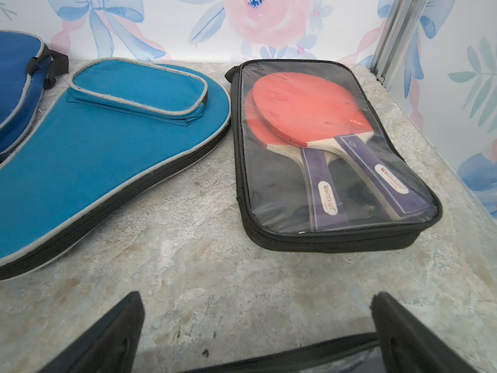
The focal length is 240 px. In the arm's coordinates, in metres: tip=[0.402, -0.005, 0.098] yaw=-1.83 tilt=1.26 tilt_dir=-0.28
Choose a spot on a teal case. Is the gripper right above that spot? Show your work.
Teal case: at (81, 165)
Spot straight below the gripper: (258, 353)
Gap right in the picture ≈ -0.165 m
Gap up in the picture ≈ 0.122 m
Picture right, in the arm's axes = (cos(yaw), sin(yaw)) = (cos(-1.83), sin(-1.83)) = (-0.256, -0.967)
Picture up, in the arm's axes = (-sin(yaw), cos(yaw)) = (0.967, -0.256)
Move = gap right * picture right + gap up * picture up = -0.165 * (-0.256, -0.967) + 0.122 * (0.967, -0.256) = (0.160, 0.128) m
New position = tip + move = (0.402, -0.005) + (0.160, 0.128) = (0.562, 0.123) m
Distance to move = sqrt(0.160^2 + 0.128^2) = 0.205 m
Lined up (within 0.02 m)? 0.205 >= 0.02, so no
